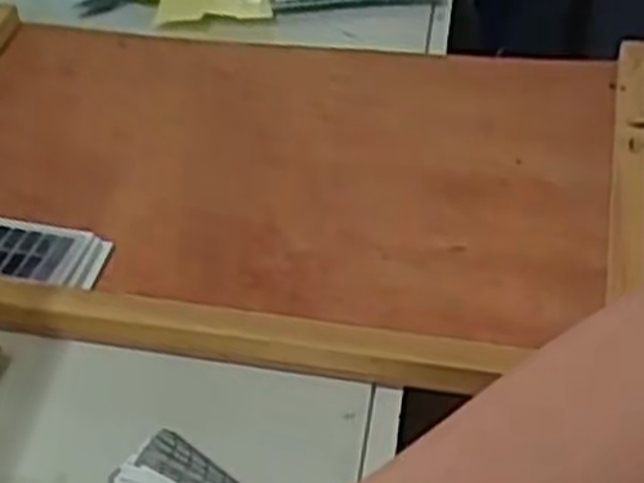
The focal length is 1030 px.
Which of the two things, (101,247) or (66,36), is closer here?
(101,247)

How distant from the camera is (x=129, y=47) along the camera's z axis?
2.518ft

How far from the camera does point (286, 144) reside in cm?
67.7

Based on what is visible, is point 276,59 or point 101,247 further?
point 276,59

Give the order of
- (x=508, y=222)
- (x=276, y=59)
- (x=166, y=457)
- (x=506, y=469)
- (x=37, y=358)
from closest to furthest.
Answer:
(x=506, y=469) → (x=166, y=457) → (x=37, y=358) → (x=508, y=222) → (x=276, y=59)

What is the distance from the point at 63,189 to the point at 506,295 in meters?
0.285

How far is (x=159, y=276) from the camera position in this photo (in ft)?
1.916

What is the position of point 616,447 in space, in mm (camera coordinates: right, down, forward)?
(104, 73, 364)

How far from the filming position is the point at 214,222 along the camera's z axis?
623mm

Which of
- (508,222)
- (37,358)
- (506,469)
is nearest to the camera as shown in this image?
(506,469)

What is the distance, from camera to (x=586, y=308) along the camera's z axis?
57.2 centimetres

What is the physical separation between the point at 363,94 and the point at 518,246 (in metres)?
0.180

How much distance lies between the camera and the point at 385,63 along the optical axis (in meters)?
0.748

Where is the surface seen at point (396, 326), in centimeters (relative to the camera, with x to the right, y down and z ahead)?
(3.9, 4.5, 54.2)

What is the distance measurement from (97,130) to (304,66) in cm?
15.8

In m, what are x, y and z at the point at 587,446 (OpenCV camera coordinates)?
(0.094, 0.072, 0.362)

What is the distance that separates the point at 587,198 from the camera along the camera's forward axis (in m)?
0.616

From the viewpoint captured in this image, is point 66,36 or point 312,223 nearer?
point 312,223

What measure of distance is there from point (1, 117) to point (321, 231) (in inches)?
9.83

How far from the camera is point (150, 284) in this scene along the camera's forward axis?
57.8 cm

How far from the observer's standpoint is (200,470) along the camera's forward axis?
1.591ft

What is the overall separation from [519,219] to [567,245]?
0.115 feet

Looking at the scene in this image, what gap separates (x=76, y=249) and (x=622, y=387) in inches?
13.30
